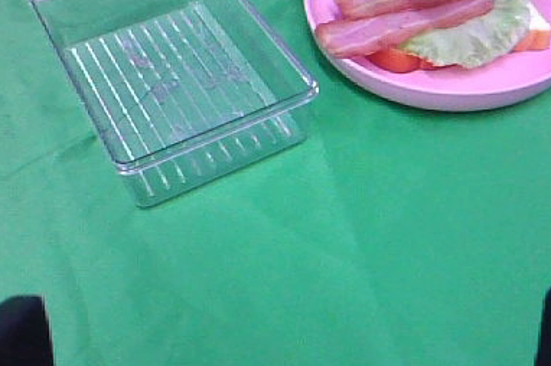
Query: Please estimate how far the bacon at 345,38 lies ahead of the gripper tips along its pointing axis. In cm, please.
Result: 38.8 cm.
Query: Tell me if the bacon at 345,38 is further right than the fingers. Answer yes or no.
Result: Yes.
